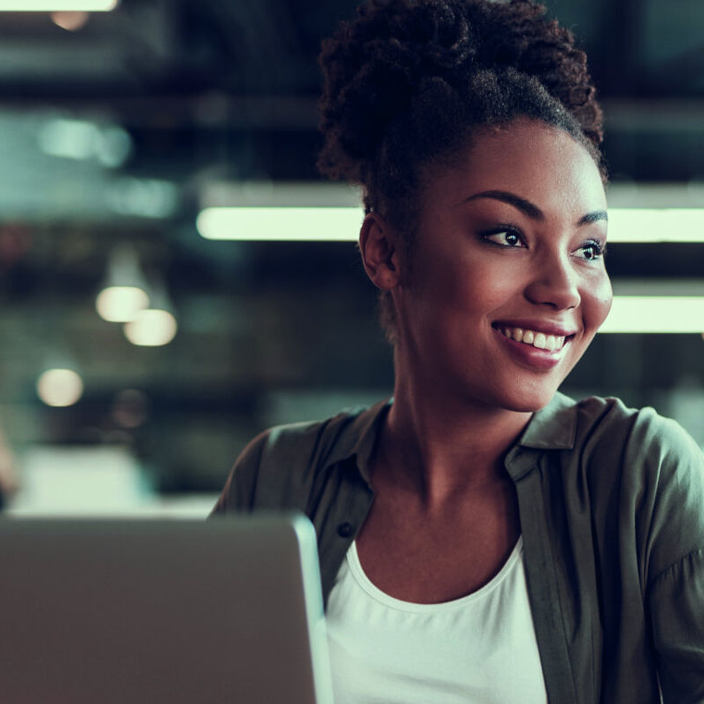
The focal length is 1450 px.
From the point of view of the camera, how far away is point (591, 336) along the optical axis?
138 cm

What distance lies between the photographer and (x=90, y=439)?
8.23 metres

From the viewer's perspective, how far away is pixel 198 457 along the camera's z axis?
27.3 ft

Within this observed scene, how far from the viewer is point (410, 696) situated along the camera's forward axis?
4.18 ft

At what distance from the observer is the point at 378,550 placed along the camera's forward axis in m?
1.40

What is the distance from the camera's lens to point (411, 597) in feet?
4.37

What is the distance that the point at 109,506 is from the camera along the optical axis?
309 inches

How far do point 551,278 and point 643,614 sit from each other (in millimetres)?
306

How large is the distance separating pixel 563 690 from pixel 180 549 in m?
0.59

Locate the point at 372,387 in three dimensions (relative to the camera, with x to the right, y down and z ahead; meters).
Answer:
(0.12, 0.21, 8.62)

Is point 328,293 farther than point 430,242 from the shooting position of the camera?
Yes

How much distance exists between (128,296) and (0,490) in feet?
10.5

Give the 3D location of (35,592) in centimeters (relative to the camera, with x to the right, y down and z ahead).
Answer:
(-18, 13, 80)

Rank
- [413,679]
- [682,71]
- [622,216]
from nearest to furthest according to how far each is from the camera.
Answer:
[413,679] → [622,216] → [682,71]

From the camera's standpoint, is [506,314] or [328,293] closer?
[506,314]

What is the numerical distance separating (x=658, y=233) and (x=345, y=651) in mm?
3220

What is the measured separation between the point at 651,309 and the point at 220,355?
11.1 feet

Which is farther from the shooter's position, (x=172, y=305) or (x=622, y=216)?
(x=172, y=305)

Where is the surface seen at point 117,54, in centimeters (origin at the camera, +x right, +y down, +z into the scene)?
(-118, -149, 738)

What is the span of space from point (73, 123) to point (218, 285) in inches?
47.9

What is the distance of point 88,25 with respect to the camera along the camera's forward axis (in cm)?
667

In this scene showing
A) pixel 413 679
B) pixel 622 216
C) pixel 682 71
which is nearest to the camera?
pixel 413 679

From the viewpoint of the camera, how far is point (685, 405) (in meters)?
9.06
